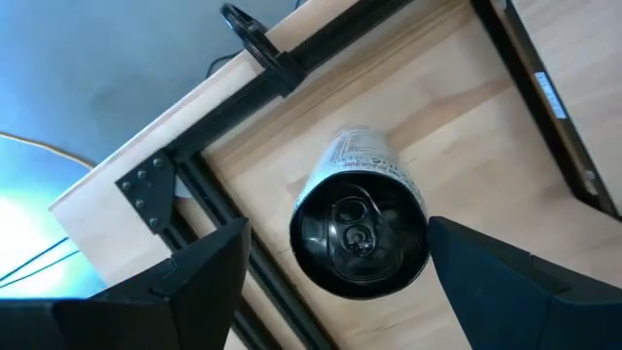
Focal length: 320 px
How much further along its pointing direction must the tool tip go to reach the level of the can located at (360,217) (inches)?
0.4 inches more.
